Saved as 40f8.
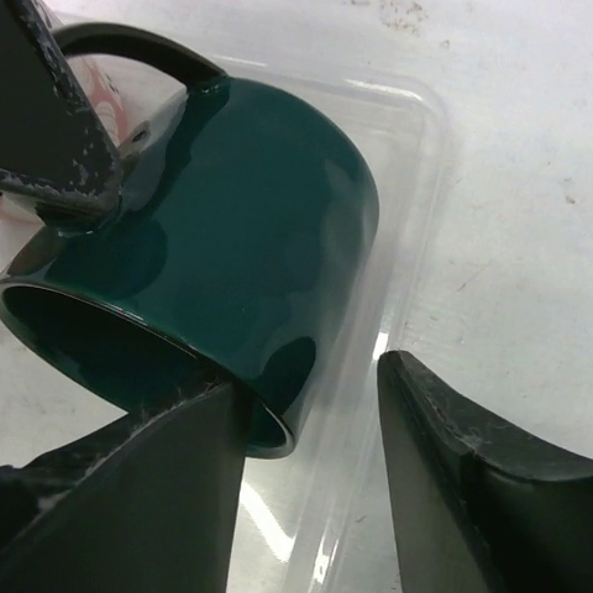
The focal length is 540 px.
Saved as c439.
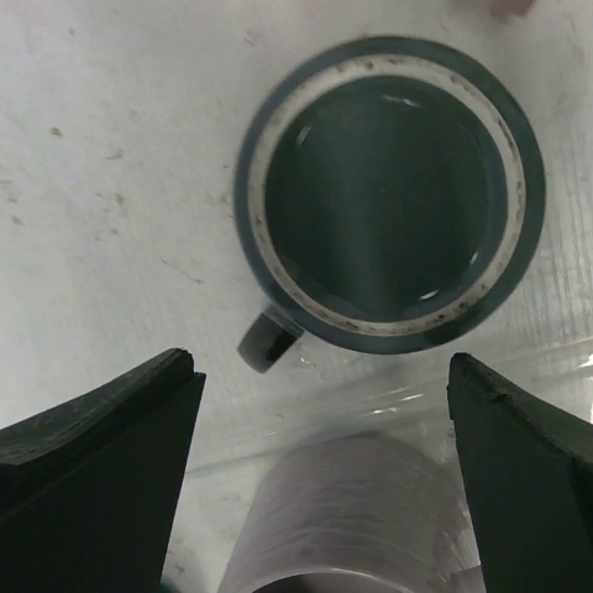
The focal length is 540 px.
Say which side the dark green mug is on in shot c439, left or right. Right.
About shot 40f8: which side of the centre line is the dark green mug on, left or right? Left.
